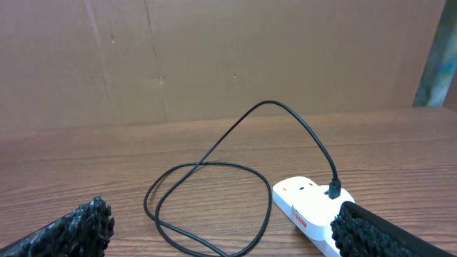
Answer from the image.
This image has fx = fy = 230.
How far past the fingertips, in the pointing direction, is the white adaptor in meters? 0.137
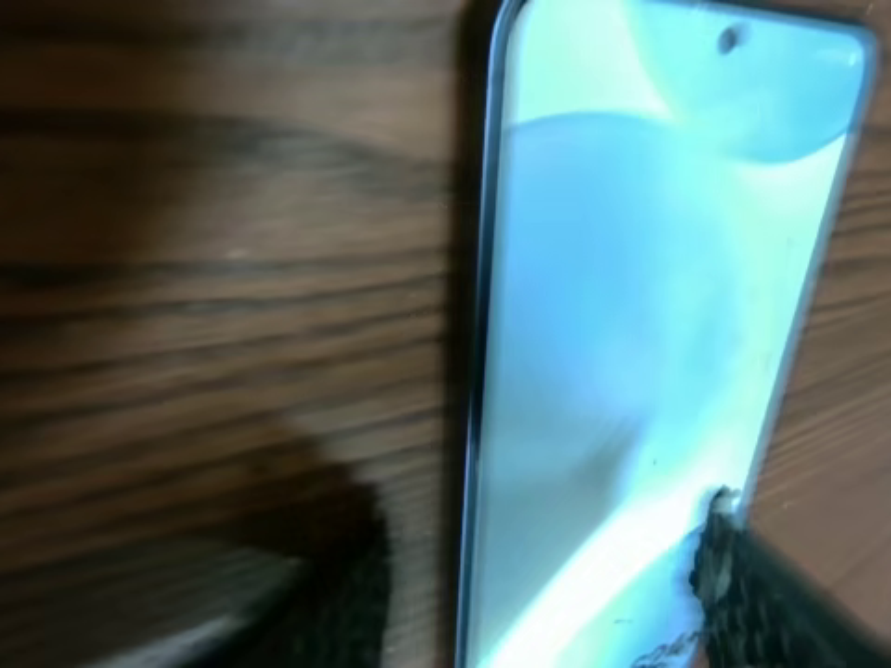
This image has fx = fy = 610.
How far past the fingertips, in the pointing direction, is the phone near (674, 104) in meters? 0.019
